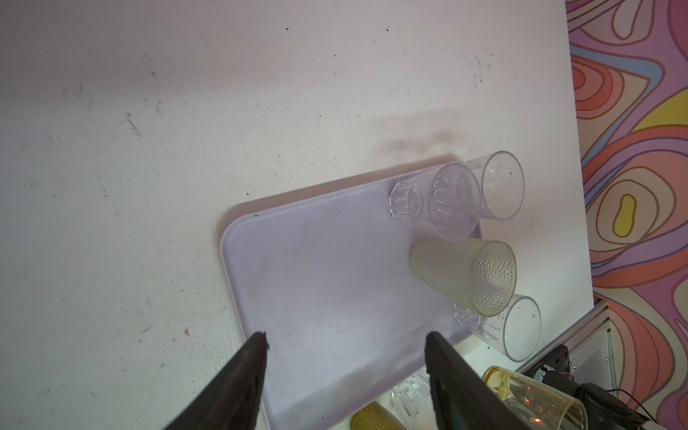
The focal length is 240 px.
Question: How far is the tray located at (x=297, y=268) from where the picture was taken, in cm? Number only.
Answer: 29.1

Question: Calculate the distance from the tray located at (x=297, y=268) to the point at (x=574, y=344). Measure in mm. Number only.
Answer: 674

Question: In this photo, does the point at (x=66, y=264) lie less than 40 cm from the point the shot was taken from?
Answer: Yes.

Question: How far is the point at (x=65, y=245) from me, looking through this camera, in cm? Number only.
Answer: 21.2

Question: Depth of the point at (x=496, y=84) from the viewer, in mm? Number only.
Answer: 433

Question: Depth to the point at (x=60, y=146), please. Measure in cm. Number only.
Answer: 20.9

